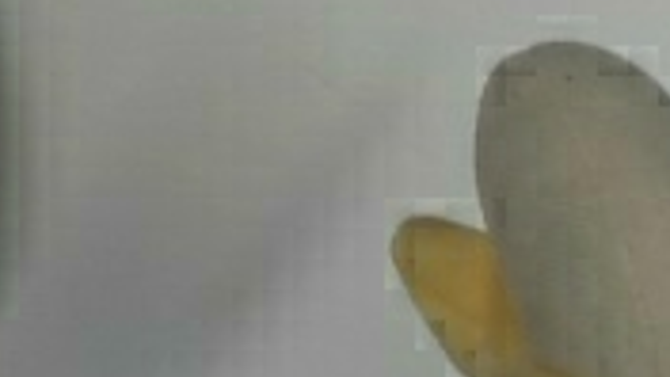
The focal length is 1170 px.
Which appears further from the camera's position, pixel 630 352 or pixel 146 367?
pixel 146 367

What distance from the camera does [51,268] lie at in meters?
0.384

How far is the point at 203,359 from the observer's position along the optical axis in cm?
37.2

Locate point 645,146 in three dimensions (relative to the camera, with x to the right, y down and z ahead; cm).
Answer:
(4.5, -0.6, 16.8)

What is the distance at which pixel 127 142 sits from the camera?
1.254 ft

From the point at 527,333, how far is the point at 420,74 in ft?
0.690

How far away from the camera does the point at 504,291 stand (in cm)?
17.4

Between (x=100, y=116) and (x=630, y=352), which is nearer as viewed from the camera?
(x=630, y=352)

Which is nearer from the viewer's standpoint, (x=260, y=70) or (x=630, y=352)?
(x=630, y=352)

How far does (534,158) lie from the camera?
0.170 meters

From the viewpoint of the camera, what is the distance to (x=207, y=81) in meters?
0.380

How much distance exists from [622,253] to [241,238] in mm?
224

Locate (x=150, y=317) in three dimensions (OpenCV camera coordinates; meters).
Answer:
(-0.059, 0.041, 0.376)

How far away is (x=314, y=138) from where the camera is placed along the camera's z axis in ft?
1.223

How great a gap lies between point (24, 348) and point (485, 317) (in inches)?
9.50

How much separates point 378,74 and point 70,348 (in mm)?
131

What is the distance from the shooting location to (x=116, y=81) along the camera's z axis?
383 mm

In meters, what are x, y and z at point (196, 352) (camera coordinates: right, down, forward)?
(-0.044, 0.052, 0.373)

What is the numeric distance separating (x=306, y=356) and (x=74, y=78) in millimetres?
115

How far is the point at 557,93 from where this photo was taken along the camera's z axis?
0.173 m

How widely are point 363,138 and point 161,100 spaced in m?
0.066
